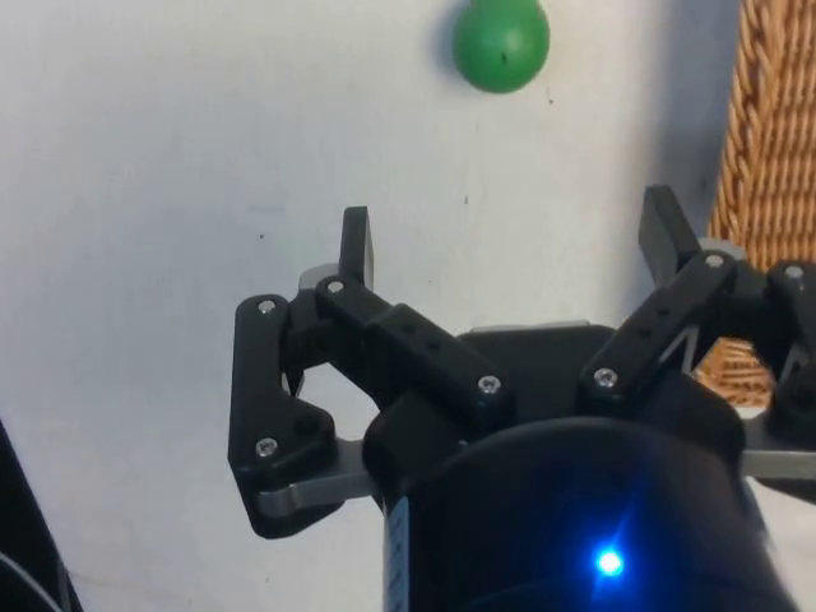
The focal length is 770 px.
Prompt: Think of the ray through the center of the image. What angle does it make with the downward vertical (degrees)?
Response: Around 37°.

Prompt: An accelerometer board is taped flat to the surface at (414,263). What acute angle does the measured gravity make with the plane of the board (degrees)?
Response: Around 90°.

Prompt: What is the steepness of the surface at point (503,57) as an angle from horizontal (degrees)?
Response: Around 5°.

